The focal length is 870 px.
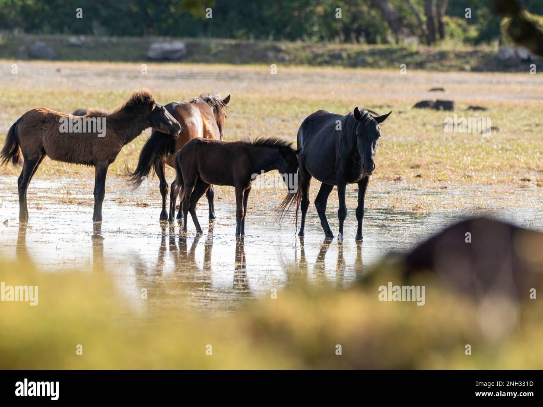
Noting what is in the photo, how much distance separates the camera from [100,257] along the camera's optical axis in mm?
9483

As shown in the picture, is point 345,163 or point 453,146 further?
point 453,146

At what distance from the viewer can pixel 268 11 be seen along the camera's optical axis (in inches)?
2141

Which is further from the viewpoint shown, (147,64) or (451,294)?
(147,64)

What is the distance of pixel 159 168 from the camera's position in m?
12.8

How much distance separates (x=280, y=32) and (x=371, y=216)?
1701 inches

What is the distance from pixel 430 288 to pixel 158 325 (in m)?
2.33

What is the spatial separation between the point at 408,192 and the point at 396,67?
28.8 meters

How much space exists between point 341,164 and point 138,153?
896cm

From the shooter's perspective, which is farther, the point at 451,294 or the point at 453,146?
the point at 453,146

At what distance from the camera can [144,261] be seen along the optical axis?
30.7ft

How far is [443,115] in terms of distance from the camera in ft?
86.9

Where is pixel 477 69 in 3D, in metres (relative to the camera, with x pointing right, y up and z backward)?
(10.26, 6.70, -43.46)

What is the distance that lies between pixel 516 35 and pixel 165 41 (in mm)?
43398

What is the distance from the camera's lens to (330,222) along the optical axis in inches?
483

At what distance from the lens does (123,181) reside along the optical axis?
52.0 feet

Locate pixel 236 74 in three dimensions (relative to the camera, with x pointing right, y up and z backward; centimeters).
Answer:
(-148, 551, -3734)

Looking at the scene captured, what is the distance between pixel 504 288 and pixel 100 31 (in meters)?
50.0

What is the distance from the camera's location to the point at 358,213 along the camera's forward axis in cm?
1113

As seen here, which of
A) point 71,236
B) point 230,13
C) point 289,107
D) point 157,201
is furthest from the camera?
point 230,13

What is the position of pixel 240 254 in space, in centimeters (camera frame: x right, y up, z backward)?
(-35, -58, -992)

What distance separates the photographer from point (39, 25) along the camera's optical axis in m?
54.8

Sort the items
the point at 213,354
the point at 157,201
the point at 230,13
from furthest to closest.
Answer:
the point at 230,13 > the point at 157,201 > the point at 213,354
